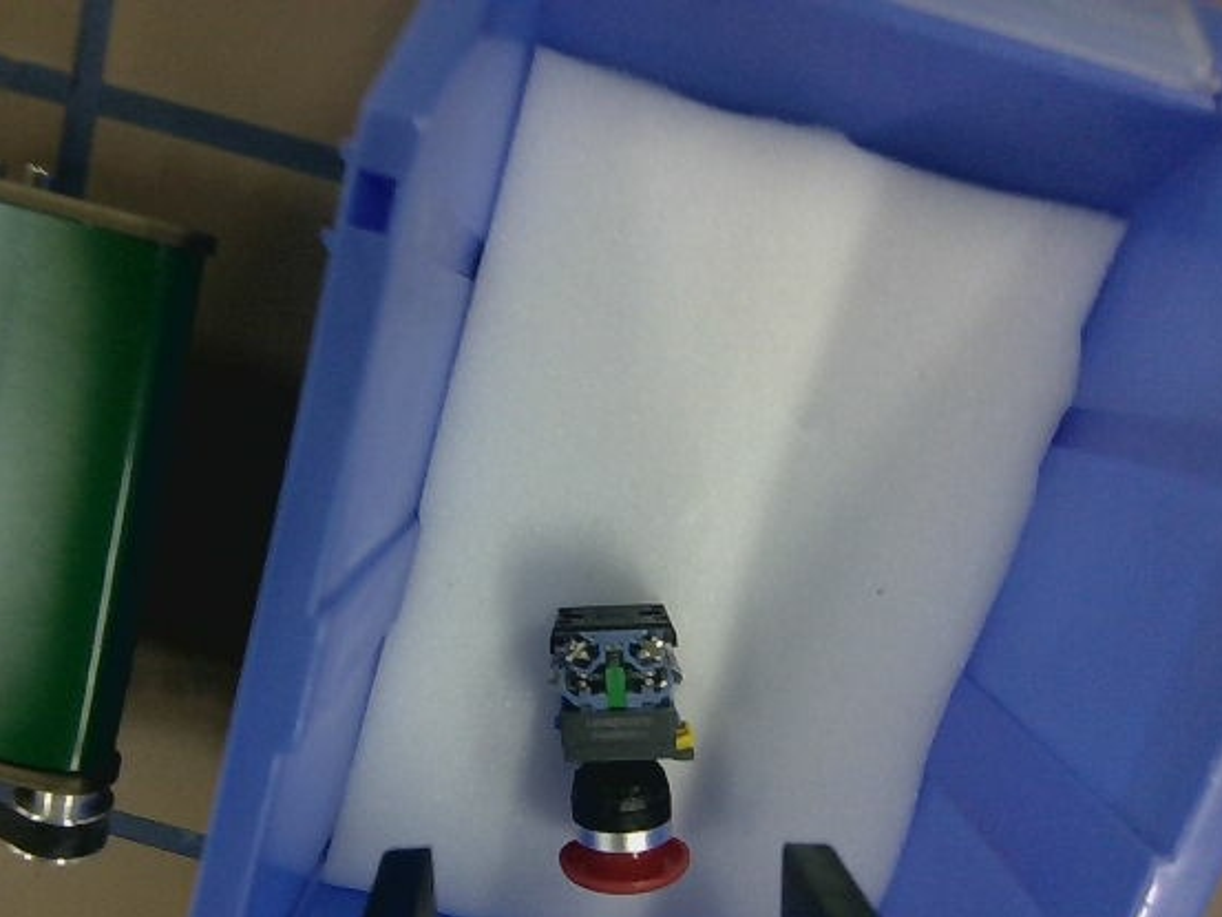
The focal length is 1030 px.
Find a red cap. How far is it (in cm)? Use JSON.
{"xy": [611, 873], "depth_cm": 29.0}
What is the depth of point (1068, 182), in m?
0.281
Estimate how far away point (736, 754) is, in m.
0.323
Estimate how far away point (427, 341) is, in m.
0.255
